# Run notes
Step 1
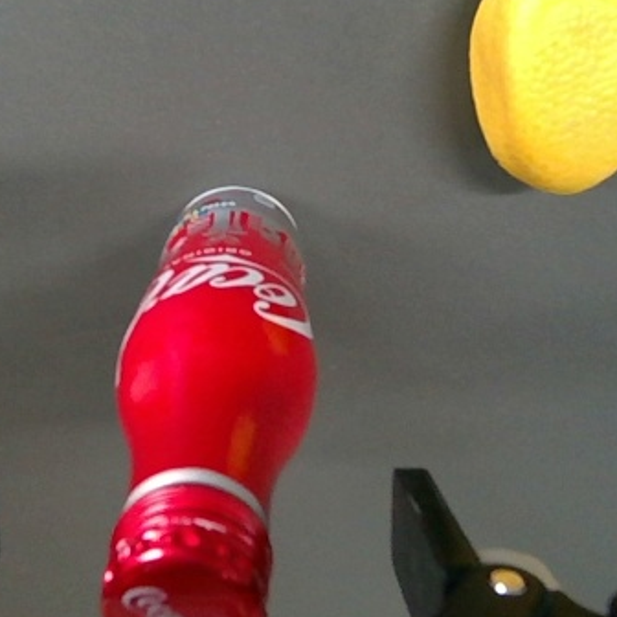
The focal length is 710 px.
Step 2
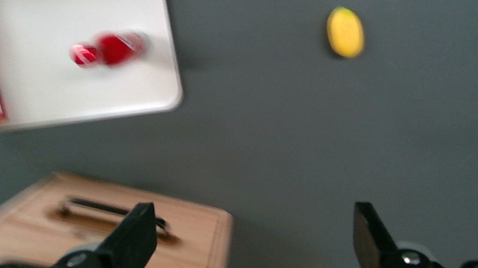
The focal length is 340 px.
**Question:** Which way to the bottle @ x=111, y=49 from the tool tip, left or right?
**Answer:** Left

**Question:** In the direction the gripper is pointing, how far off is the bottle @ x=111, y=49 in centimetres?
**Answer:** 34.6 centimeters

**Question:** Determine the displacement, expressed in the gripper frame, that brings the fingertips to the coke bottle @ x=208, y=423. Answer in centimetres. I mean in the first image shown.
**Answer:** 0.6 centimeters right / 2.1 centimeters up / 1.6 centimeters back

